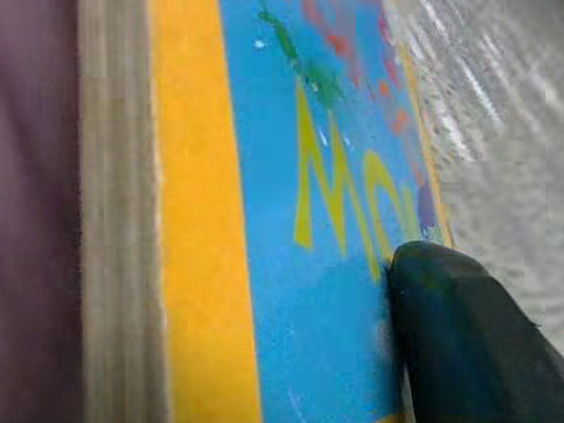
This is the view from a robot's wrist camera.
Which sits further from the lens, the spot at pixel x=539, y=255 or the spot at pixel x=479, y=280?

the spot at pixel x=539, y=255

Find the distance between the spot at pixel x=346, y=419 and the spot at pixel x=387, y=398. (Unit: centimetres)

1.3 centimetres

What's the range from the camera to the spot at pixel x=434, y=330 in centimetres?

7.6 centimetres

